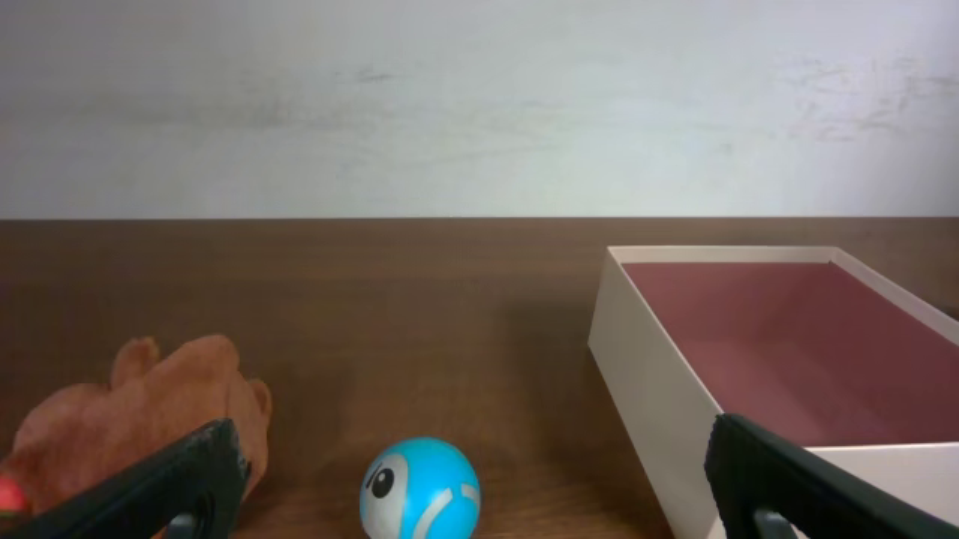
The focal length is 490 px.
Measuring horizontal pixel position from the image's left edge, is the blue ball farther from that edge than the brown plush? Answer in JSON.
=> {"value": "yes"}
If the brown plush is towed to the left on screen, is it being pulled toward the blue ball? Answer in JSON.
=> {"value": "no"}
